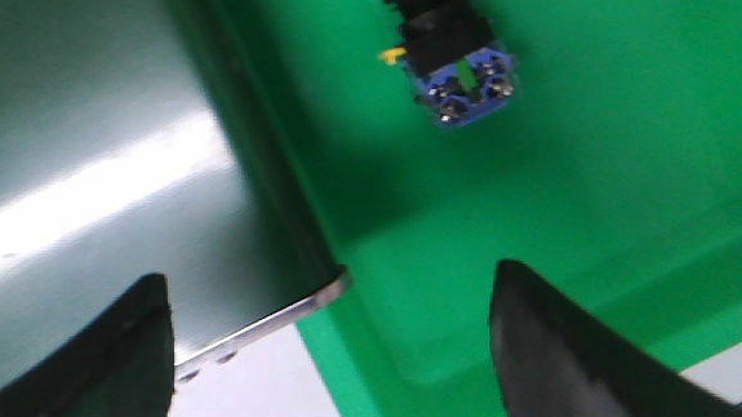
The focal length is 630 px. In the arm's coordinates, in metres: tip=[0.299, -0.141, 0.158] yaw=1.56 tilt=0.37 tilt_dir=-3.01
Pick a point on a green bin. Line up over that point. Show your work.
Green bin: at (639, 171)
Spot straight below the gripper: (353, 221)
Offset right in the picture ≈ 0.116 m
Offset up in the picture ≈ 0.018 m
Picture right, in the arm's axes = (cos(yaw), sin(yaw)) = (cos(1.56), sin(1.56)) = (0.011, 1.000)
Picture up, in the arm's axes = (-sin(yaw), cos(yaw)) = (-1.000, 0.011)
Move = offset right * picture right + offset up * picture up = 0.116 * (0.011, 1.000) + 0.018 * (-1.000, 0.011) = (-0.017, 0.116) m
New position = tip + move = (0.299, -0.141) + (-0.017, 0.116) = (0.282, -0.025) m
Distance to move = sqrt((-0.017)^2 + 0.116^2) = 0.117 m
Lined up before the move (within 0.02 m)? 0.117 >= 0.02, so no
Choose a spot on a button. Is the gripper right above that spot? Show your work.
Button: at (440, 21)
Spot straight below the gripper: (353, 221)
Offset right in the picture ≈ 0.034 m
Offset up in the picture ≈ 0.076 m
Picture right, in the arm's axes = (cos(yaw), sin(yaw)) = (cos(1.56), sin(1.56)) = (0.011, 1.000)
Picture up, in the arm's axes = (-sin(yaw), cos(yaw)) = (-1.000, 0.011)
Move = offset right * picture right + offset up * picture up = 0.034 * (0.011, 1.000) + 0.076 * (-1.000, 0.011) = (-0.076, 0.035) m
New position = tip + move = (0.299, -0.141) + (-0.076, 0.035) = (0.223, -0.106) m
Distance to move = sqrt((-0.076)^2 + 0.035^2) = 0.084 m
Lined up (within 0.02 m)? 0.084 >= 0.02, so no
